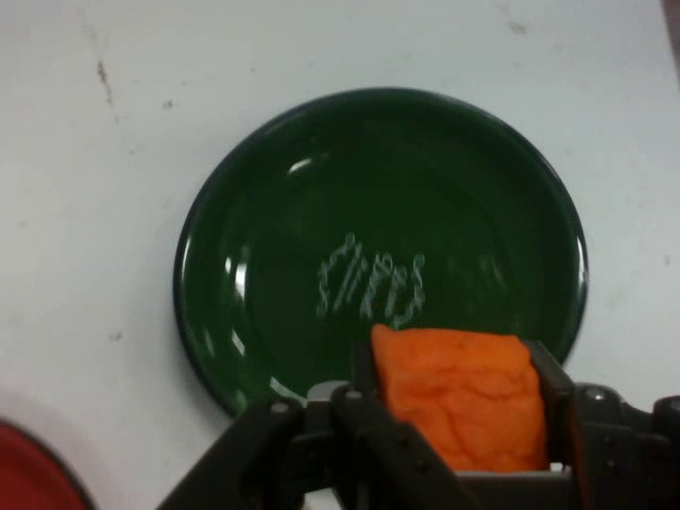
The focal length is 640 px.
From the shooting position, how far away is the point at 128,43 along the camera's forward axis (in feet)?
1.454

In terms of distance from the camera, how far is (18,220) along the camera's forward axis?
408 mm

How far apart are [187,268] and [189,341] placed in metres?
0.041

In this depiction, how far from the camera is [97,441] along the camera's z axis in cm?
35.5

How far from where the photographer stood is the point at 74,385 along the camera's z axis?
0.367 metres

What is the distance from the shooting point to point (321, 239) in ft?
1.220

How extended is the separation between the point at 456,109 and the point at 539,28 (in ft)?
0.329

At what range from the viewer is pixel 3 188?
16.42 inches

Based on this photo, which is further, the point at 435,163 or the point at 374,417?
the point at 435,163

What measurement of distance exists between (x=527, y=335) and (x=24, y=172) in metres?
0.326

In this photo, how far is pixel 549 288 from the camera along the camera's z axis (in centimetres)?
33.0

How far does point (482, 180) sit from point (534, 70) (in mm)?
88

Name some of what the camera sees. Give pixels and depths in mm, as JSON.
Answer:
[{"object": "orange block", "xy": [459, 398], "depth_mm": 146}]

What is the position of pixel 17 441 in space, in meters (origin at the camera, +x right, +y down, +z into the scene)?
(-0.164, 0.096, 0.330)

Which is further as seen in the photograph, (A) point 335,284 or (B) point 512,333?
(A) point 335,284

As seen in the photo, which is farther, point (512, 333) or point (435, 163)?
point (435, 163)

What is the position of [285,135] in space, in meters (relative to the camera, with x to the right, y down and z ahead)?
(-0.032, -0.069, 0.374)

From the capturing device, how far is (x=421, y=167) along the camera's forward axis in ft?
1.232
